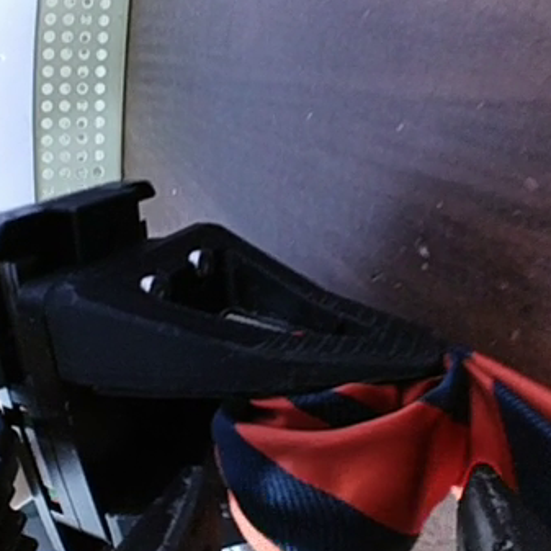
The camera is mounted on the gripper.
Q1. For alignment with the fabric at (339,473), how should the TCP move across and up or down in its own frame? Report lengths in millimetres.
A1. That's 0 mm to the right and 6 mm up.

